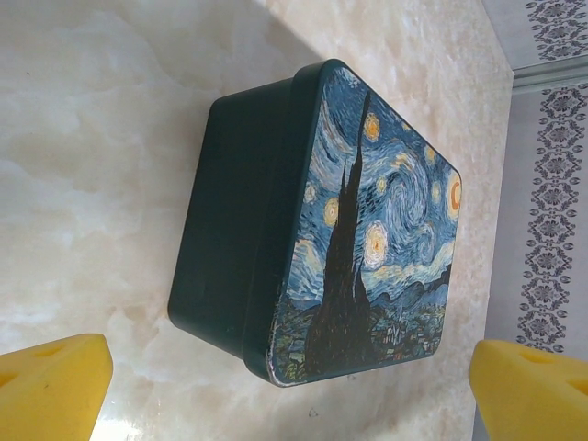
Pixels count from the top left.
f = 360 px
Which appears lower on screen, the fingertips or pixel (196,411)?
Pixel (196,411).

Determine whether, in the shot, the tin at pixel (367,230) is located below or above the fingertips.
Above.

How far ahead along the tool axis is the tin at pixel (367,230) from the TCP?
3.1 inches.

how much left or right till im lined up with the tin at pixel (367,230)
Right: 1.4 inches.

